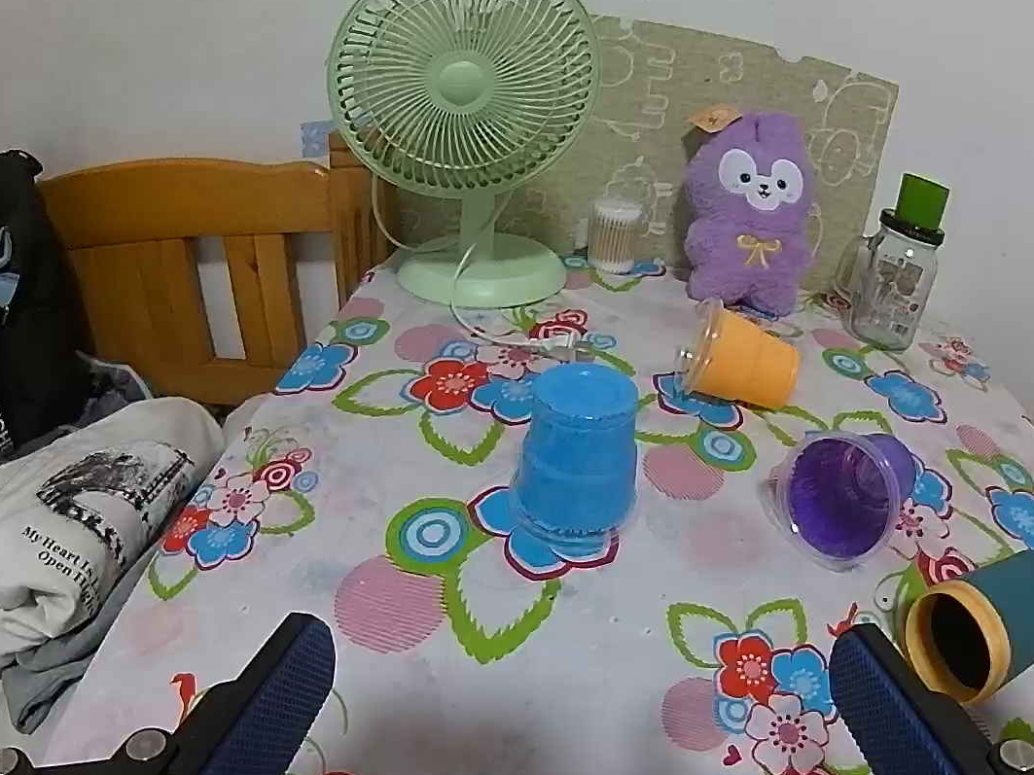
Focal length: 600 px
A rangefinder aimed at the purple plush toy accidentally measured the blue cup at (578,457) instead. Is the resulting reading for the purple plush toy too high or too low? too low
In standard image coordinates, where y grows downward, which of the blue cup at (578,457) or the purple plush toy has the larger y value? the blue cup
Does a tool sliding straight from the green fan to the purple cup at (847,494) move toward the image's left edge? no
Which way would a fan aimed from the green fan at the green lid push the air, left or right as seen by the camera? right
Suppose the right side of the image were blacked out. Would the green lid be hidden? yes
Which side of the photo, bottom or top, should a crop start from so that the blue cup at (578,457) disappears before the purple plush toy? bottom
